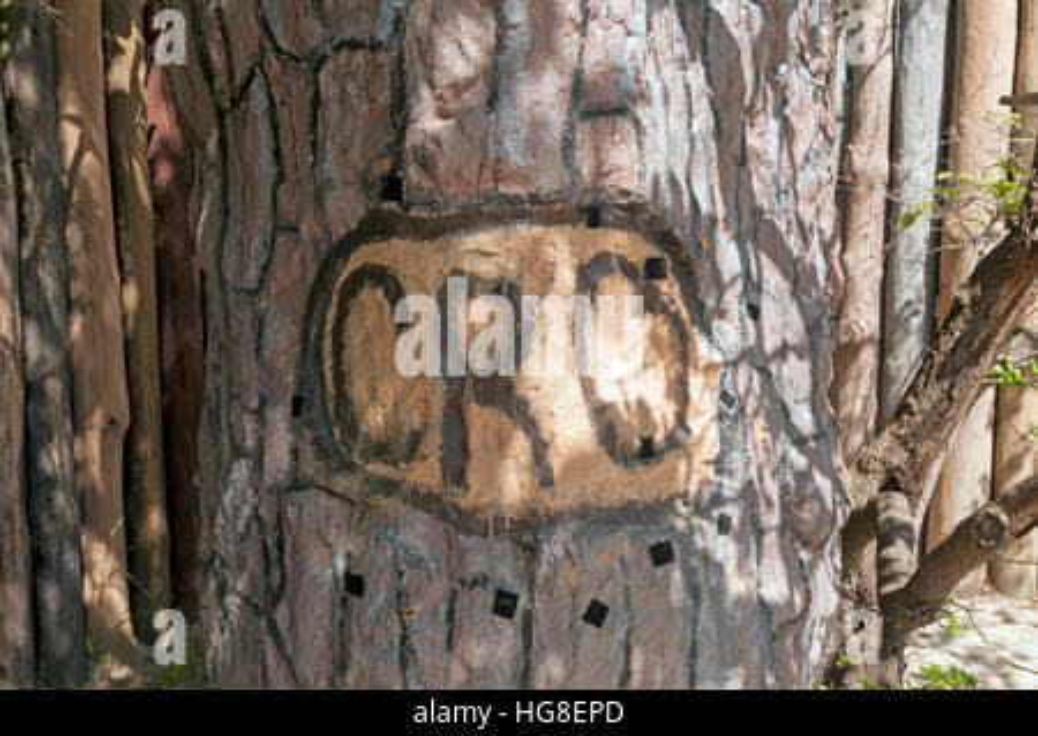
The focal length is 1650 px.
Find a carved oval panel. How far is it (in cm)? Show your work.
Location: (527, 370)
Edge pixels: (319, 342), (716, 397)
Apparent span = sqrt((716 - 319)^2 + (397 - 342)^2) = 401 px
Real span: about 68.0 cm
Depth = focal length * real span / apparent span = 1650 * 68.0 / 401 = 279.8 cm
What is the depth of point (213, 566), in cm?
302.1
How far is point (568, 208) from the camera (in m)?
2.773
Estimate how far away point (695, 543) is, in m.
2.863
